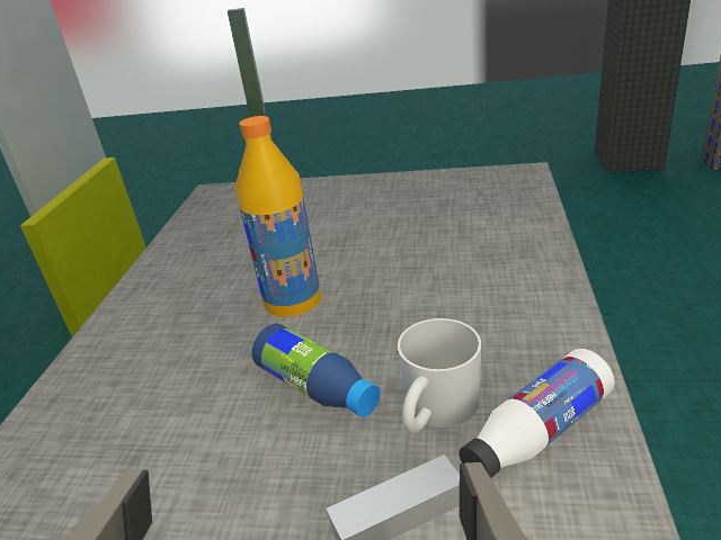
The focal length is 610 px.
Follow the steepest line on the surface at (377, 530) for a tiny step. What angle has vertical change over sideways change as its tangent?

89°.

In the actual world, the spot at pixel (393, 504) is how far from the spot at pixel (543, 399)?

5.6 inches.

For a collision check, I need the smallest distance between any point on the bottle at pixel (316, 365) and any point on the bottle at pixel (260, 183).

2.5 inches.

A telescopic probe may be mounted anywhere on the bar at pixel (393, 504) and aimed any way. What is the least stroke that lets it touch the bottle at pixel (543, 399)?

0.4 inches.

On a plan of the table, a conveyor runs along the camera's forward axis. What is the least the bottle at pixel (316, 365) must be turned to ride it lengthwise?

43°.

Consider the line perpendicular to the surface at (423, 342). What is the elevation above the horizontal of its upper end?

2°.

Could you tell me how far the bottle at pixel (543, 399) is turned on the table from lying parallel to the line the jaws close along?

37°.

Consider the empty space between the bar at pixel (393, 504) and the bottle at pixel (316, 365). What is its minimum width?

3.0 inches.

